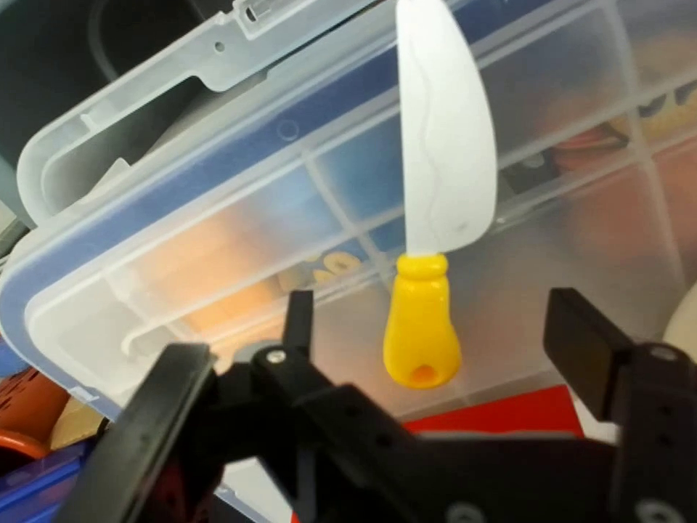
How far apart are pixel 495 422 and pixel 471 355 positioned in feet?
0.087

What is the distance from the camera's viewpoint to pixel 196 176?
165 millimetres

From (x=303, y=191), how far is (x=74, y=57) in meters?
0.221

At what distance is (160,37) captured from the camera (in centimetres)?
38.2

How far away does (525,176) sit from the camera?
0.162m

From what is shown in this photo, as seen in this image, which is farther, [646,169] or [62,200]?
[62,200]

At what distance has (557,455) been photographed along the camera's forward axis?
8.7cm

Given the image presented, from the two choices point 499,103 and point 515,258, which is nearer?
point 499,103

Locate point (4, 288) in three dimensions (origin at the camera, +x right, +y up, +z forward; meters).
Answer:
(-0.126, -0.010, 0.194)

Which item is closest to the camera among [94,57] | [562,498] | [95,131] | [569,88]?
[562,498]

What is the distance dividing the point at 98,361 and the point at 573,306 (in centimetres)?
17.4

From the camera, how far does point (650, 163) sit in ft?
0.526

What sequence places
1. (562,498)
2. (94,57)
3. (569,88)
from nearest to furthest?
1. (562,498)
2. (569,88)
3. (94,57)

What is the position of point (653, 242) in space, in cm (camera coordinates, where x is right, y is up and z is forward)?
(10.0, 0.6, 17.7)

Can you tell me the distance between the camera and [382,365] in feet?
0.700

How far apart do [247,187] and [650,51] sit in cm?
11.6

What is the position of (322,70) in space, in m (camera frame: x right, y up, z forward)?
(-0.007, 0.054, 0.150)

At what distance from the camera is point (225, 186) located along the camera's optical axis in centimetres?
16.6

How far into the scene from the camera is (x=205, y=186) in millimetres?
166

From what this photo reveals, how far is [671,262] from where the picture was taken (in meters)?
0.181

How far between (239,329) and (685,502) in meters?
0.158

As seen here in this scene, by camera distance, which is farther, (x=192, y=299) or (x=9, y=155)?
(x=9, y=155)

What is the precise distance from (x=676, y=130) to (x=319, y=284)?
4.69 inches
